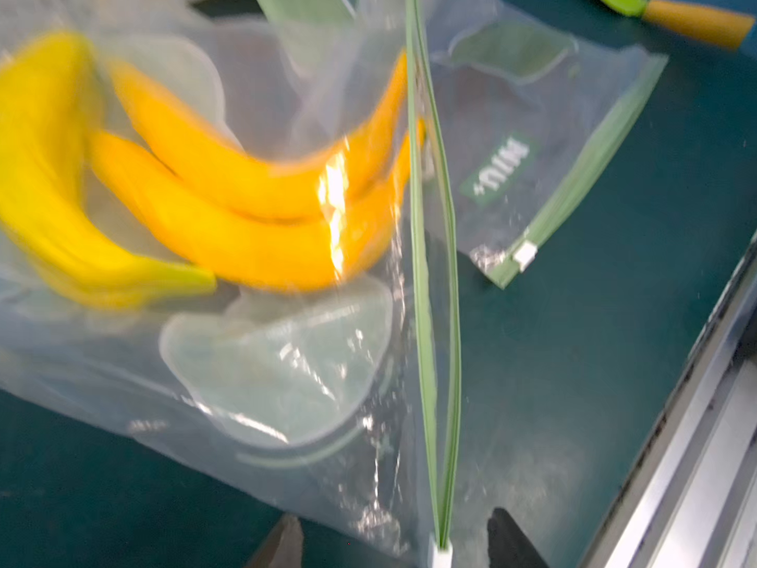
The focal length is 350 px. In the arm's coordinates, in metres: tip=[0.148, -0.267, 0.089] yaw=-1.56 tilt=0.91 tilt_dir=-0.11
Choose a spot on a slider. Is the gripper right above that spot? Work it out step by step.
Slider: at (440, 560)
Going straight down, the gripper lands at: (370, 489)
Gap right in the picture: about 0.032 m
Gap up in the picture: about -0.027 m
Picture right, in the arm's axes = (cos(yaw), sin(yaw)) = (cos(-1.56), sin(-1.56)) = (0.011, -1.000)
Picture up, in the arm's axes = (-sin(yaw), cos(yaw)) = (1.000, 0.011)
Move = gap right * picture right + gap up * picture up = 0.032 * (0.011, -1.000) + (-0.027) * (1.000, 0.011) = (-0.027, -0.032) m
Target = tip + move = (0.148, -0.267) + (-0.027, -0.032) = (0.121, -0.299) m
Length of the move = sqrt((-0.027)^2 + (-0.032)^2) = 0.042 m
Lined up (within 0.02 m)? 0.042 >= 0.02, so no
